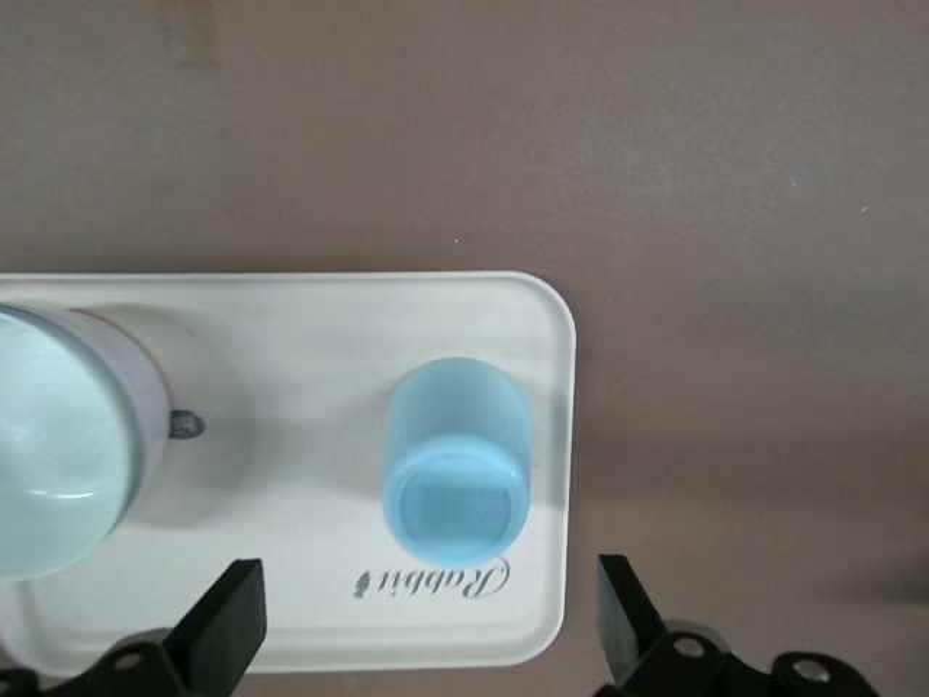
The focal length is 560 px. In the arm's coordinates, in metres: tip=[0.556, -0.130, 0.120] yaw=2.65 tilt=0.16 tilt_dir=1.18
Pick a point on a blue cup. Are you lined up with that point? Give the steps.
Blue cup: at (453, 481)
Where the gripper would land: (438, 496)
Offset right in the picture ~ 0.005 m
Offset up in the picture ~ 0.005 m
Picture right, in the arm's axes = (cos(yaw), sin(yaw)) = (cos(2.65), sin(2.65)) = (-0.882, 0.472)
Picture up, in the arm's axes = (-sin(yaw), cos(yaw)) = (-0.472, -0.882)
Move = offset right * picture right + offset up * picture up = 0.005 * (-0.882, 0.472) + 0.005 * (-0.472, -0.882) = (-0.007, -0.002) m
Goal = tip + move = (0.556, -0.130) + (-0.007, -0.002) = (0.549, -0.132) m
Length of the move = sqrt((-0.007)**2 + (-0.002)**2) = 0.007 m
Lined up (within 0.02 m)? 0.007 < 0.02, so yes
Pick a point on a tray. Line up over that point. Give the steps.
Tray: at (289, 610)
Where the gripper would land: (438, 496)
Offset right in the picture ~ -0.091 m
Offset up in the picture ~ -0.114 m
Picture right, in the arm's axes = (cos(yaw), sin(yaw)) = (cos(2.65), sin(2.65)) = (-0.882, 0.472)
Picture up, in the arm's axes = (-sin(yaw), cos(yaw)) = (-0.472, -0.882)
Move = offset right * picture right + offset up * picture up = -0.091 * (-0.882, 0.472) + (-0.114) * (-0.472, -0.882) = (0.134, 0.058) m
Goal = tip + move = (0.556, -0.130) + (0.134, 0.058) = (0.690, -0.072) m
Length of the move = sqrt(0.134**2 + 0.058**2) = 0.146 m
Lined up before the move (within 0.02 m)? 0.146 >= 0.02, so no
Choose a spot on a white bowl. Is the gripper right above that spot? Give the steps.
White bowl: at (51, 450)
Where the gripper would land: (438, 496)
Offset right in the picture ~ -0.190 m
Offset up in the picture ~ -0.007 m (measured parallel to the ground, though from here the point appears above the landing spot)
Picture right, in the arm's axes = (cos(yaw), sin(yaw)) = (cos(2.65), sin(2.65)) = (-0.882, 0.472)
Picture up, in the arm's axes = (-sin(yaw), cos(yaw)) = (-0.472, -0.882)
Move = offset right * picture right + offset up * picture up = -0.190 * (-0.882, 0.472) + (-0.007) * (-0.472, -0.882) = (0.171, -0.084) m
Goal = tip + move = (0.556, -0.130) + (0.171, -0.084) = (0.727, -0.214) m
Length of the move = sqrt(0.171**2 + (-0.084)**2) = 0.191 m
Lined up (within 0.02 m)? 0.191 >= 0.02, so no
